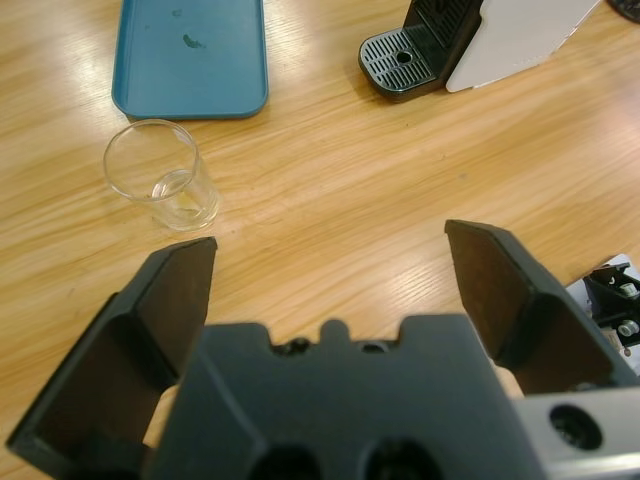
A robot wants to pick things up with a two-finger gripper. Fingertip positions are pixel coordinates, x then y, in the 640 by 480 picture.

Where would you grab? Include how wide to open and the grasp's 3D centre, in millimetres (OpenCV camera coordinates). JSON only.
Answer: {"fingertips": [[115, 199], [201, 141]], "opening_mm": 90, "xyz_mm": [-149, -80, 265]}

